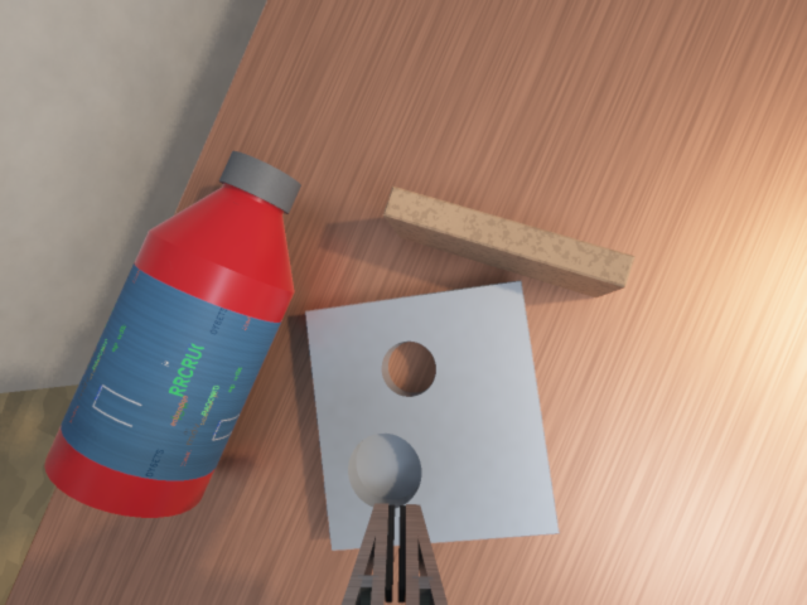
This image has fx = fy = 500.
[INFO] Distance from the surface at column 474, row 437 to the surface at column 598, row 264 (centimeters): 8.3
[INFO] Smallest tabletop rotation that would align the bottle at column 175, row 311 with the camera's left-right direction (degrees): 66
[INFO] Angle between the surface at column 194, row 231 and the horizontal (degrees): 33
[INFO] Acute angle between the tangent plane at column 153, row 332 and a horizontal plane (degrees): 4
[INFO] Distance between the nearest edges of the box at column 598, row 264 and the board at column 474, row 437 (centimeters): 0.4
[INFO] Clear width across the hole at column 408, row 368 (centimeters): 2.3
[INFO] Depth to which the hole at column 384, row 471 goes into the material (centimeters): 1.4
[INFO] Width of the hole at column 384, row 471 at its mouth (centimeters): 3.1
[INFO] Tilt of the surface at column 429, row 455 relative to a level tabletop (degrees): 0
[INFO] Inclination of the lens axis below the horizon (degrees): 80
